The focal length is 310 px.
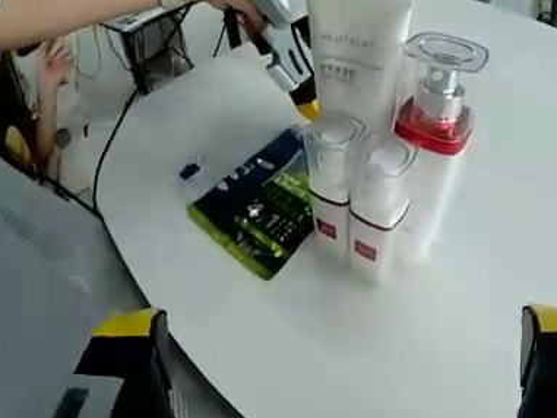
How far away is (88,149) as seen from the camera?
0.417 meters

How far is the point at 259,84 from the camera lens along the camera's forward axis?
0.439 meters

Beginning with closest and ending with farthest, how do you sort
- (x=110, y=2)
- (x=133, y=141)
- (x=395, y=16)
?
(x=395, y=16), (x=110, y=2), (x=133, y=141)

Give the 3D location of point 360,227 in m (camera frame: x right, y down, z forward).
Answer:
(0.045, 0.010, 0.167)

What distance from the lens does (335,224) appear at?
0.186 meters

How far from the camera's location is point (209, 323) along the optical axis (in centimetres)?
22.3

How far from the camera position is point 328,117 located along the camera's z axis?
164 mm

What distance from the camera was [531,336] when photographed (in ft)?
0.223

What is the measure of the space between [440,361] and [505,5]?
2296mm

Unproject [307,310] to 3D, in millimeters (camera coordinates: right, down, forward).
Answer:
(19, 74, 216)

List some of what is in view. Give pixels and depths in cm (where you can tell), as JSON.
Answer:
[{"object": "white tube", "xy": [357, 50], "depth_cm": 13.4}, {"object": "green sachet", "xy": [255, 209], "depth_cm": 28.2}, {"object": "red band", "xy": [434, 124]}]

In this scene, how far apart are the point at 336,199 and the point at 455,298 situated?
4.85 inches

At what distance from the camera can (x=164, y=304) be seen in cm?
23.9

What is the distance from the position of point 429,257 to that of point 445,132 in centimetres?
12.6

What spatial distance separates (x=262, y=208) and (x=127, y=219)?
0.499 feet

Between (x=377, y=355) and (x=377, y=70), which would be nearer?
(x=377, y=70)

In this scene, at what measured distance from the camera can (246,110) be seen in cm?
39.5

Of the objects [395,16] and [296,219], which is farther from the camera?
[296,219]
